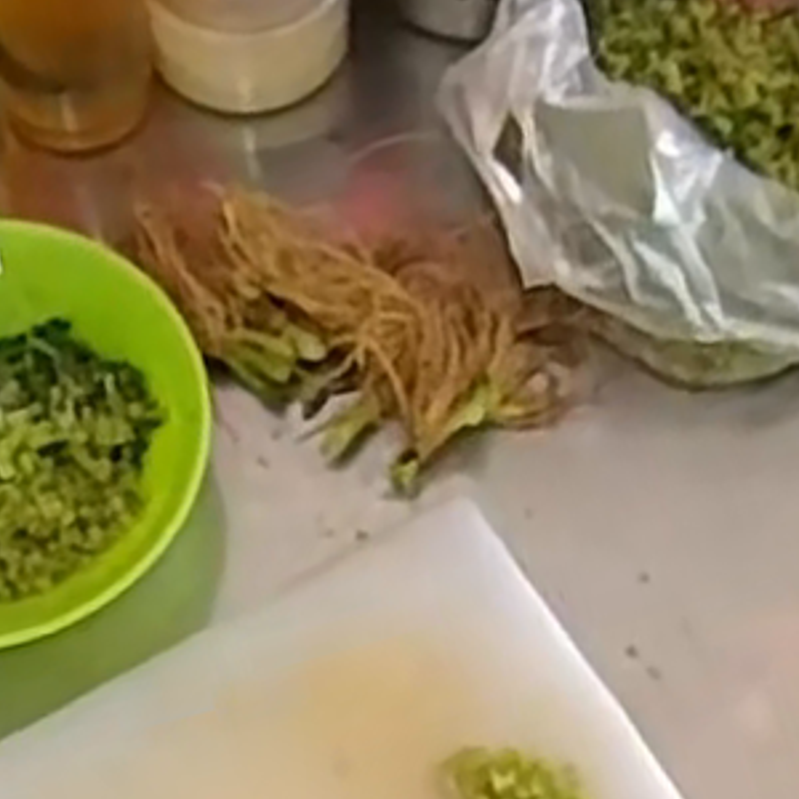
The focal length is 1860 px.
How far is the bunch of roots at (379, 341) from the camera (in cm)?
73.8
